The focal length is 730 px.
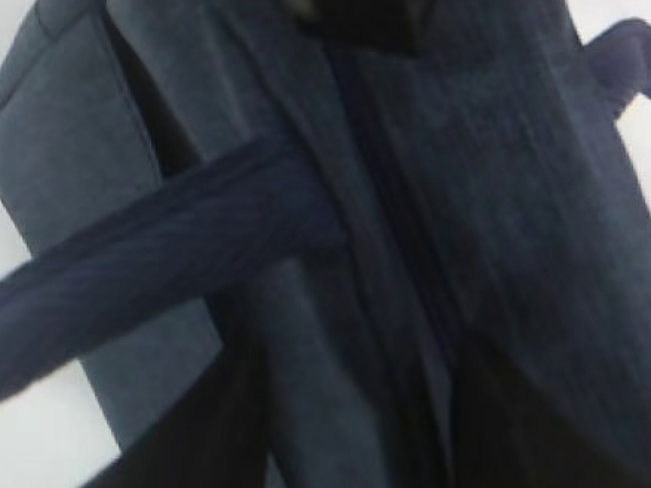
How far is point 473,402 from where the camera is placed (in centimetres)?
10.4

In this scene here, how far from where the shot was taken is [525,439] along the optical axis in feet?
0.282

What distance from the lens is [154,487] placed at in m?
0.077

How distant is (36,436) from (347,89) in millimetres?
249

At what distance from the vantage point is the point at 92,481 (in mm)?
80

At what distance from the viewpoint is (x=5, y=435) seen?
0.304 meters

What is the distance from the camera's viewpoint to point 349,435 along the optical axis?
115mm

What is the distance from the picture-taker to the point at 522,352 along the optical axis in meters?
0.117

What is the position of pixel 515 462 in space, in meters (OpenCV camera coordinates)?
(0.022, 0.025, 0.085)

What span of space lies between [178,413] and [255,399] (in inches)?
0.57

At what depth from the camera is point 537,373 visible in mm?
118

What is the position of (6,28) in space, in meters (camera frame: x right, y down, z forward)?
(-0.125, -0.084, 0.287)

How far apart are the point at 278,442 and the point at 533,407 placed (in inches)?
1.83

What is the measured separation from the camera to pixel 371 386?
113mm

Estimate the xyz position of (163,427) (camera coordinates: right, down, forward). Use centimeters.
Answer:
(-1.9, 2.2, 9.0)
